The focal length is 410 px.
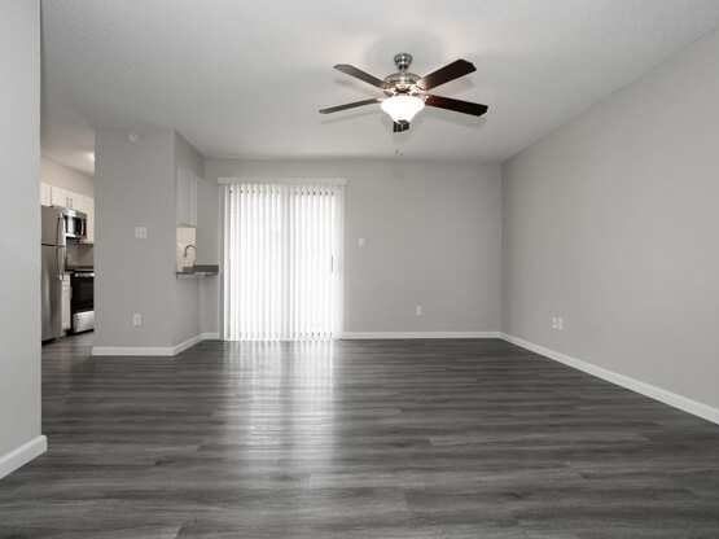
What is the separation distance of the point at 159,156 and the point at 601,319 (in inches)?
195

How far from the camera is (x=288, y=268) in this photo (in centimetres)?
588

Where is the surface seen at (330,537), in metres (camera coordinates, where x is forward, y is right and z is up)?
(1.49, -0.11, -0.98)

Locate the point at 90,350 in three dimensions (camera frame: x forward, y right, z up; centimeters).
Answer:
(480, -324, -97)

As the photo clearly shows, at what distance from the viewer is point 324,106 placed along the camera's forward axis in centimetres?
400

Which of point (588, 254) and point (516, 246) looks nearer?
point (588, 254)

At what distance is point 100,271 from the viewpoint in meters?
4.58

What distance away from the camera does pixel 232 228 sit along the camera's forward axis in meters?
5.80

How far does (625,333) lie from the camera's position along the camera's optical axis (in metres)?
3.56

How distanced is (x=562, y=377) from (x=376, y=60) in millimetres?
3225

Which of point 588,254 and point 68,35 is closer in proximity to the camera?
point 68,35

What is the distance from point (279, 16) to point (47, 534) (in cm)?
287

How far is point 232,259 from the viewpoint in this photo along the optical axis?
5796 millimetres

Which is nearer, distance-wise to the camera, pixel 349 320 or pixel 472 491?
pixel 472 491

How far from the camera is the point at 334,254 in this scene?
596 centimetres

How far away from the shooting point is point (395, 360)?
4.49m

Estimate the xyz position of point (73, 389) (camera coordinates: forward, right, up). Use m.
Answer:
(3.27, -2.35, -0.98)

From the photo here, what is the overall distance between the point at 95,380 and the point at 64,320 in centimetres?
273

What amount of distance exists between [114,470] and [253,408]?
103 centimetres

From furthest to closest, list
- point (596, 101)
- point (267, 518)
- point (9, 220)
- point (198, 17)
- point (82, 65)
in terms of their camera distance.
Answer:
point (596, 101) → point (82, 65) → point (198, 17) → point (9, 220) → point (267, 518)

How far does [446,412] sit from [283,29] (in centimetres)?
283

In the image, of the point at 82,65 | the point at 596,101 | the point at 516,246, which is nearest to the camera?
the point at 82,65

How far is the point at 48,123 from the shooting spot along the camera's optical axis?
437 cm
